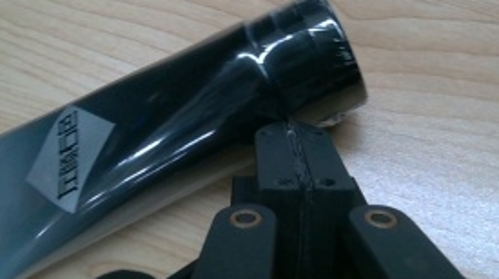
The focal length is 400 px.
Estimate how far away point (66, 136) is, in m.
0.125
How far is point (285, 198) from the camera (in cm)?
7.6
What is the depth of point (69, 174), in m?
0.121
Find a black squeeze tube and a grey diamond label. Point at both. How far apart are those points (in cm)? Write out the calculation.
Black squeeze tube: at (273, 71), depth ≈ 11.0 cm
Grey diamond label: at (80, 131), depth ≈ 12.4 cm
Gap in the image plane ≈ 6.2 cm
Depth gap = 12.4 − 11.0 = 1.4 cm
Straight-line distance = √(gap in the image plane² + depth gap²) = √(6.2² + 1.4²) = 6.4 cm
